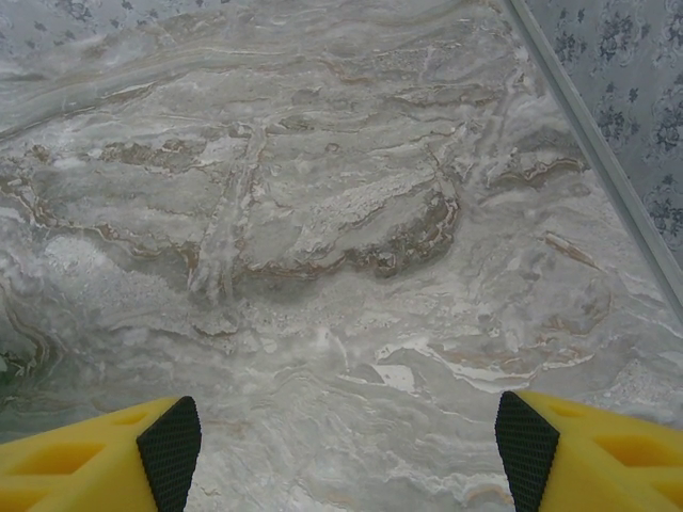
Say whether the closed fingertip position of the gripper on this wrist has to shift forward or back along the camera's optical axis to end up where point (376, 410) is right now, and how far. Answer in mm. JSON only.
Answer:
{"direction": "forward", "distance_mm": 237}

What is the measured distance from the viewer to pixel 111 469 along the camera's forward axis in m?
0.062

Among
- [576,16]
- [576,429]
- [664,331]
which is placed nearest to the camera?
[576,429]

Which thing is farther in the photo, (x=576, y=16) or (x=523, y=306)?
(x=576, y=16)

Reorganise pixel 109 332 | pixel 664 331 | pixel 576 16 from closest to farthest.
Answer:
pixel 664 331 < pixel 109 332 < pixel 576 16

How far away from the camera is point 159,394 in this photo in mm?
353

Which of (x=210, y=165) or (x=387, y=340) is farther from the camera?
(x=210, y=165)

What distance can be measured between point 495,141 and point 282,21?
30.3cm

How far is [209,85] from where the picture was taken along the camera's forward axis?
48.2 centimetres

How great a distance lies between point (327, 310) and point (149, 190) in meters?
0.232

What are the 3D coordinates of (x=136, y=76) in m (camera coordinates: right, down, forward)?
(-0.251, -0.219, 0.502)

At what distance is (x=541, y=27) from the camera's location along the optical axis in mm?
494

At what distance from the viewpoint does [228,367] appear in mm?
355

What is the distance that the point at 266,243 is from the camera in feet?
1.302

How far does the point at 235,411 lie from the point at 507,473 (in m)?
0.292

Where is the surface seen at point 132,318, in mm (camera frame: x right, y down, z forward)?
(-194, 57, 382)

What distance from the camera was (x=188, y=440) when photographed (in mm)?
89

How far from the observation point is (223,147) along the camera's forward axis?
1.463 ft

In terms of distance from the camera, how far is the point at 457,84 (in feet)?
1.460

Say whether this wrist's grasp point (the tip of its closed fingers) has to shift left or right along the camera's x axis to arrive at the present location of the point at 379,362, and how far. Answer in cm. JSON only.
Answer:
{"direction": "right", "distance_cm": 2.9}

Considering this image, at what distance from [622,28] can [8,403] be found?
0.654 m

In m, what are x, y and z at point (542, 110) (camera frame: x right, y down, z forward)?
(0.204, -0.149, 0.422)

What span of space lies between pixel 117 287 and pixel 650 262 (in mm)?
481

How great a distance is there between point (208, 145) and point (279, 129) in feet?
0.257

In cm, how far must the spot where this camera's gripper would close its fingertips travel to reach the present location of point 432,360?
26.2

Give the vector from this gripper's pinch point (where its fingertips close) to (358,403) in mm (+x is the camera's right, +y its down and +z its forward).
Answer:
(11, 83, 240)

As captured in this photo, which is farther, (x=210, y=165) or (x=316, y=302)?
(x=210, y=165)
